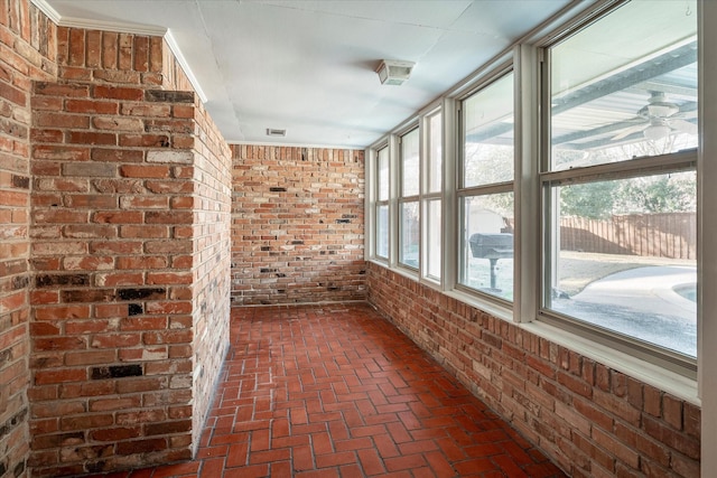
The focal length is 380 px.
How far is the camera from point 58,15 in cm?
202

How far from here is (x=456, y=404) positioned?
2.67 metres

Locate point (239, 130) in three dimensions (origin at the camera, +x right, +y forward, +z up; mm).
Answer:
(-1524, 4801, 1388)

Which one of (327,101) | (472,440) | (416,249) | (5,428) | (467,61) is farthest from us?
(416,249)

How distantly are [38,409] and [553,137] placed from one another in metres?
3.19

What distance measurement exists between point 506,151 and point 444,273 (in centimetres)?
122

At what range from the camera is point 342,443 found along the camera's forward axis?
222 centimetres

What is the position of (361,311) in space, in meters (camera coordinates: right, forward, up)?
(0.04, 5.28, -1.02)

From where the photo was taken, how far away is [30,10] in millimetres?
1872

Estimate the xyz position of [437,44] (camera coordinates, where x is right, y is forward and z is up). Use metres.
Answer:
(0.51, 2.43, 1.26)

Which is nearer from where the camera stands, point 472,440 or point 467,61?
point 472,440

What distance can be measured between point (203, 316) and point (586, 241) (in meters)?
2.32

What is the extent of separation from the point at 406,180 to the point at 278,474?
3574mm

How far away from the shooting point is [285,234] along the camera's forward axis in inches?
225

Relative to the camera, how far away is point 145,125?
6.60 feet

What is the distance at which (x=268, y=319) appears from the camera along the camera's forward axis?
4.89 metres

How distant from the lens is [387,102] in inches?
143

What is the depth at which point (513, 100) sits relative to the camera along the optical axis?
2496 mm

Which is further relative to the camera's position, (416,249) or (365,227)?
(365,227)

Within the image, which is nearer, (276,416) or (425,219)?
(276,416)

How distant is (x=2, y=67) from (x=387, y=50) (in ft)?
6.66

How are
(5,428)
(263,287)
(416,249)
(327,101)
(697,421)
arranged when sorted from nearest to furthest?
(697,421) → (5,428) → (327,101) → (416,249) → (263,287)

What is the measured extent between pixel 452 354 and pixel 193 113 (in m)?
2.62
